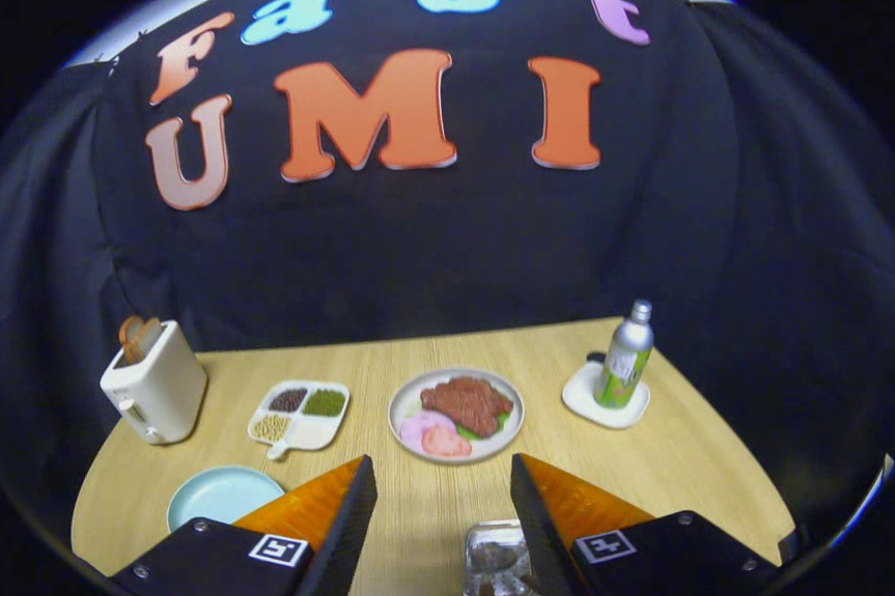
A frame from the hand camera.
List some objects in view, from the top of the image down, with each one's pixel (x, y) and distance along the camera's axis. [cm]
1. orange letter: [404, 91]; 49.6 cm
2. orange letter: [565, 143]; 55.8 cm
3. green spray bottle: [632, 343]; 43.5 cm
4. white divided dish: [578, 394]; 53.0 cm
5. brown steak: [472, 403]; 49.6 cm
6. white divided dish: [306, 432]; 48.1 cm
7. light blue plate: [226, 494]; 34.9 cm

